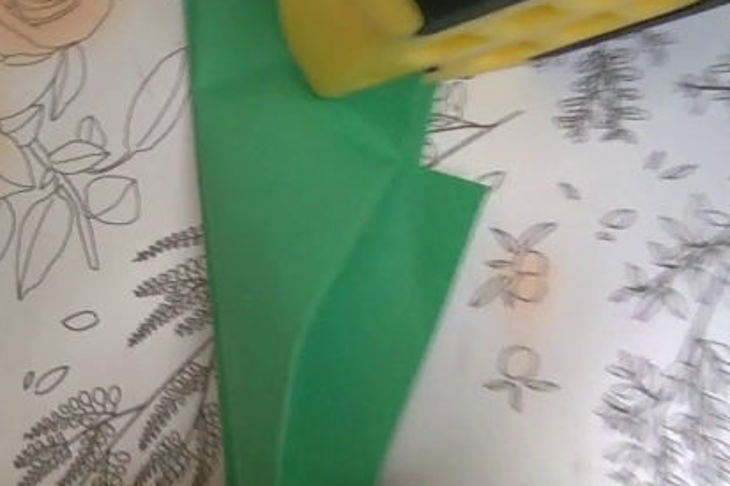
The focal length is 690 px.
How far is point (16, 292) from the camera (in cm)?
11.1
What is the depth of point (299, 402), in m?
0.11
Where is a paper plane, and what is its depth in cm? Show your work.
Location: (317, 322)
Opposite edges: (209, 290), (454, 269)
Apparent span = √((454 − 209)² + (290 − 269)²) = 246 px
Physical span ≈ 4.0 cm
Distance = focal length × physical span / apparent span = 690 × 4.0 / 246 = 11.2 cm
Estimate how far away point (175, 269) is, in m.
0.11
